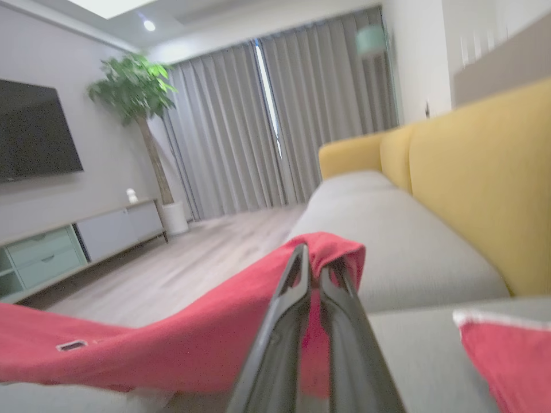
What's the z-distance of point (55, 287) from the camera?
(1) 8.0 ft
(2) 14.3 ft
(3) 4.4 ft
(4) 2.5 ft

1

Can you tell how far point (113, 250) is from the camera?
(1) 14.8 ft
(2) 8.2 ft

2

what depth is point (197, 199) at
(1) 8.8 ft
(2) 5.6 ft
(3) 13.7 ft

3

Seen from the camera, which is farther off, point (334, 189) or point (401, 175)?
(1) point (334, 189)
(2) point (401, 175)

1

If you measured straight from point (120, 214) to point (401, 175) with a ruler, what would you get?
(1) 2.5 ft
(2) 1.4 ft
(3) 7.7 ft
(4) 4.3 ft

3

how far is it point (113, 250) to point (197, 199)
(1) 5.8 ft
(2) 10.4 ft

1

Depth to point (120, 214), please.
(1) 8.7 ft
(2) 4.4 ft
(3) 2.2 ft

1

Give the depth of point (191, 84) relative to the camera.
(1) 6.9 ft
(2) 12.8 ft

2

